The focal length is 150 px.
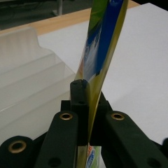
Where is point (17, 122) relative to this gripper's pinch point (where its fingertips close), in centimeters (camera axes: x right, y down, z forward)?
(-7.4, 3.6, 5.2)

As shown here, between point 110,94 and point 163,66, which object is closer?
point 110,94

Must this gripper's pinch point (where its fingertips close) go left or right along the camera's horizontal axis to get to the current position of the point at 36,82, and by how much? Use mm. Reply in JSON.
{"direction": "left", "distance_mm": 62}

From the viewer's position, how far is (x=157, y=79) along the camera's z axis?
326 mm

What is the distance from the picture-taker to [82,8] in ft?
6.67

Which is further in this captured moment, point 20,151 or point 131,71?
point 131,71

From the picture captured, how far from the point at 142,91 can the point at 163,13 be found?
395mm

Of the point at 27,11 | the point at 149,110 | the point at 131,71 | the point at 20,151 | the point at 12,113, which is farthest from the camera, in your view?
the point at 27,11

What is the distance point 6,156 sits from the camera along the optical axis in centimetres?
5.0

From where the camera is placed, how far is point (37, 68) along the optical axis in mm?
213

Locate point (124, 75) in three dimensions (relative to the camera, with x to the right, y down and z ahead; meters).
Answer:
(0.082, -0.018, 0.320)

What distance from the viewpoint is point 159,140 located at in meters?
0.24

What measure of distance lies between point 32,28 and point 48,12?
5.834 feet

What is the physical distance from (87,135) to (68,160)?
0.03m

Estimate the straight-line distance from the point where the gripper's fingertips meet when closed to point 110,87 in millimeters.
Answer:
186

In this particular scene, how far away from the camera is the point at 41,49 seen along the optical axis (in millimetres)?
252

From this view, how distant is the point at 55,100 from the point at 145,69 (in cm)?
23.3

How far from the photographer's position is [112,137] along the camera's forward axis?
0.07 meters

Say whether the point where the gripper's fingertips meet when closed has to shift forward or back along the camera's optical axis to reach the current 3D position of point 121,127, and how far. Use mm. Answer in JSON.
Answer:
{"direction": "back", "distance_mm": 47}

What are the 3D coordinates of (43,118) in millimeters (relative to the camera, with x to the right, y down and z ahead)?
(-51, 44, 188)

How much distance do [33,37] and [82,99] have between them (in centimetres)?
18.4

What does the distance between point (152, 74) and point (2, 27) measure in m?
1.58

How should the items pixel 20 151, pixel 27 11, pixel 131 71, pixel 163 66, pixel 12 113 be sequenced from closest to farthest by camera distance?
pixel 20 151 → pixel 12 113 → pixel 131 71 → pixel 163 66 → pixel 27 11

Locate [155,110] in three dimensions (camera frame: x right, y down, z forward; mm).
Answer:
(121, 45, 274)

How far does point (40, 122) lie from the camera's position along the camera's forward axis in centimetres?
18.7

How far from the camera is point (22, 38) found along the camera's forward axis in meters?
0.22

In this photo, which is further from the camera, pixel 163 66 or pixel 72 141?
pixel 163 66
